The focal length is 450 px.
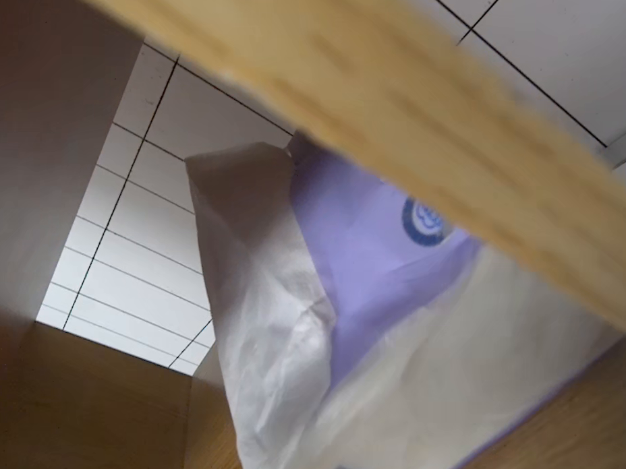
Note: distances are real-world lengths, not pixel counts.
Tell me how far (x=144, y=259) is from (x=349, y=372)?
430 millimetres

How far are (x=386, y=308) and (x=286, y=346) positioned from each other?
0.030 metres

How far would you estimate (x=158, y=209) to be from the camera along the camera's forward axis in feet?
1.479

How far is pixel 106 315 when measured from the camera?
56.3cm

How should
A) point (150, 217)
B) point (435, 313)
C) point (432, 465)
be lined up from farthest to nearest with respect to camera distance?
point (150, 217) → point (432, 465) → point (435, 313)

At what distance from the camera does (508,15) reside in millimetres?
325

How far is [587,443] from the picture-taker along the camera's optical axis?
0.123m

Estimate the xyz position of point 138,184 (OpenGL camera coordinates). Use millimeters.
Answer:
(-169, 44, -430)

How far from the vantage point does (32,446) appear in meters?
0.293

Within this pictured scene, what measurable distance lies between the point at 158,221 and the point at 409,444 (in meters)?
0.388

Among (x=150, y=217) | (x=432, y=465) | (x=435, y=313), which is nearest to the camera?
(x=435, y=313)

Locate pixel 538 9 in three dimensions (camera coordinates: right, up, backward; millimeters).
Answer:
(149, 138, -322)

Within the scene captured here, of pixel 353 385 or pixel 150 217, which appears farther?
pixel 150 217

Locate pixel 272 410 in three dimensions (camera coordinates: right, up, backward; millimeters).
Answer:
(-12, -46, -124)

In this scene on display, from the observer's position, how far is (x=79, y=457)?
0.303 metres

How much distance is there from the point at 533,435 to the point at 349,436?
0.057m

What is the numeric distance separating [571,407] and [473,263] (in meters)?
0.056

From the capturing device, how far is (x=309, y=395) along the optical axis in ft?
0.400

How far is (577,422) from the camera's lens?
0.127 meters

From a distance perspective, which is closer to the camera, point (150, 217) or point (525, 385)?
point (525, 385)

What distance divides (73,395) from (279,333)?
280 mm

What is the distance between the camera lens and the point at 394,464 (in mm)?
134

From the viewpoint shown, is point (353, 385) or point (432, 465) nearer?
point (353, 385)
